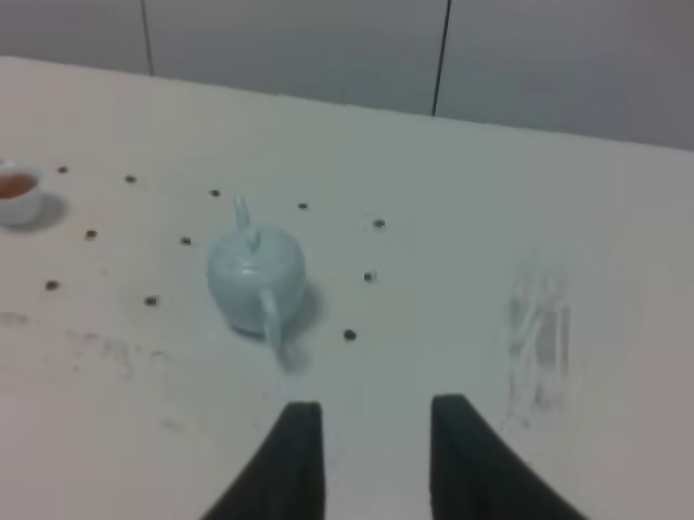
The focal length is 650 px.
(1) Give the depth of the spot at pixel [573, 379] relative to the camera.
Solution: 464 millimetres or so.
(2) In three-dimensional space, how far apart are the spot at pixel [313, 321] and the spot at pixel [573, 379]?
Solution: They're about 192 millimetres apart.
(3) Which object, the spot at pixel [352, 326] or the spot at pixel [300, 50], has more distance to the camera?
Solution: The spot at pixel [300, 50] is further away.
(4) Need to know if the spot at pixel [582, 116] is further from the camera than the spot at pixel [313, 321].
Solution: Yes.
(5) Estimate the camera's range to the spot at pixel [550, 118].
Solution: It's roughly 830 millimetres from the lens.
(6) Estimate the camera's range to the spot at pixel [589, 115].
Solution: About 816 millimetres from the camera.
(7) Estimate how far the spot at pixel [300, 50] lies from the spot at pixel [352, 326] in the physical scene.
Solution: approx 485 millimetres
